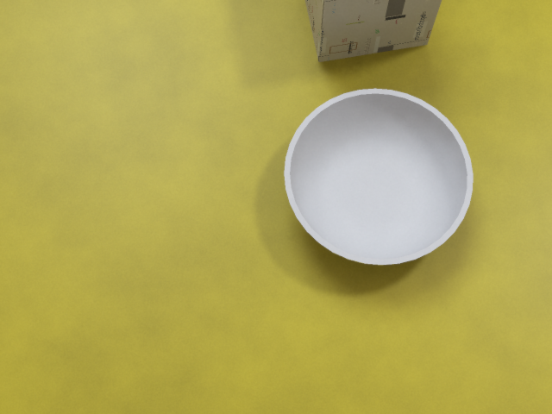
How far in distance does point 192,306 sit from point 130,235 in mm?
53

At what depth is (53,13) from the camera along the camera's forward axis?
1.672 ft

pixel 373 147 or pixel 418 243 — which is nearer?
pixel 418 243

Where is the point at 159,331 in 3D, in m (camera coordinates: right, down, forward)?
(-0.061, 0.066, 0.447)

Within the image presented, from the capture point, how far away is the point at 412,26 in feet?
1.567

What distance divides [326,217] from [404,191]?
0.047m

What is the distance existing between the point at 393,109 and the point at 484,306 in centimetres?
11.7

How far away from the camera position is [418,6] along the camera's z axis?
458 mm

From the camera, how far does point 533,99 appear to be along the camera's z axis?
0.491 m

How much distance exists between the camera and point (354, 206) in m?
0.465

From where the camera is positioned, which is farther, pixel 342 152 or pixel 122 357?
pixel 342 152

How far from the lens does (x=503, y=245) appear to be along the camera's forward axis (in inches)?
18.20

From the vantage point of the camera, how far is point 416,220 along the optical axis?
461mm

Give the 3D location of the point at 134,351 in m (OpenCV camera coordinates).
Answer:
(-0.074, 0.075, 0.444)

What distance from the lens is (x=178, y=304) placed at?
1.482ft

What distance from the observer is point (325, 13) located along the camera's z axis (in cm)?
44.8

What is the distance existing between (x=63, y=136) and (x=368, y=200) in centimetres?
17.7

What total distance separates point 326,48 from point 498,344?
0.189m

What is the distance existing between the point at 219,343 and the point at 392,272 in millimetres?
100

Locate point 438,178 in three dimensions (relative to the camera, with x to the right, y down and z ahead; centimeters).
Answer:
(8.9, -1.6, 46.5)
